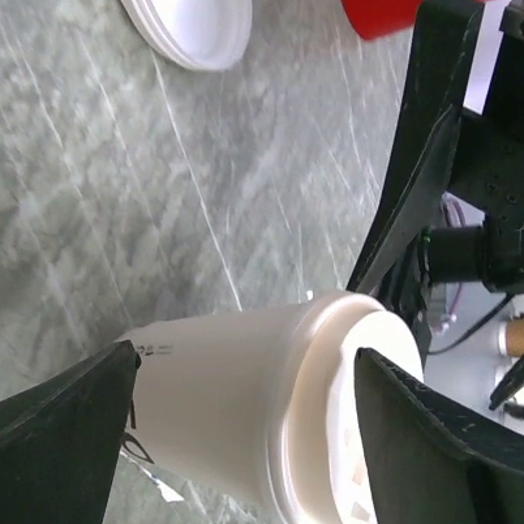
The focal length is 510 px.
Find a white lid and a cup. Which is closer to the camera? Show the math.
White lid: at (196, 22), depth ≈ 27.5 cm
Cup: at (245, 409), depth ≈ 16.0 cm
Depths: 16.0 < 27.5
Answer: cup
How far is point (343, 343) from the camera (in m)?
0.160
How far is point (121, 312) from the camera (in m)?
0.243
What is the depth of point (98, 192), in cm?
23.5
